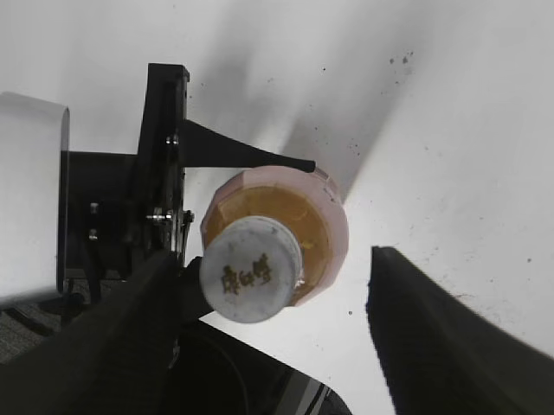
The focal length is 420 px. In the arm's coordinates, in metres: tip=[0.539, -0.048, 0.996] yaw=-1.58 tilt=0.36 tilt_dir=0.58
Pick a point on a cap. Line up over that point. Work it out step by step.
Cap: pixel (252, 269)
Where the gripper would land: (275, 280)
Offset right in the picture ≈ -0.006 m
Offset up in the picture ≈ 0.003 m
Picture right, in the arm's axes = (cos(yaw), sin(yaw)) = (cos(-1.58), sin(-1.58)) = (-0.009, -1.000)
Picture up, in the arm's axes = (-sin(yaw), cos(yaw)) = (1.000, -0.009)
Move = offset right × picture right + offset up × picture up = -0.006 × (-0.009, -1.000) + 0.003 × (1.000, -0.009) = (0.003, 0.006) m
New position = tip + move = (0.539, -0.048) + (0.003, 0.006) = (0.542, -0.042) m
Distance to move = √(0.003² + 0.006²) = 0.007 m
Lined up before the move (within 0.02 m)? 0.007 < 0.02, so yes
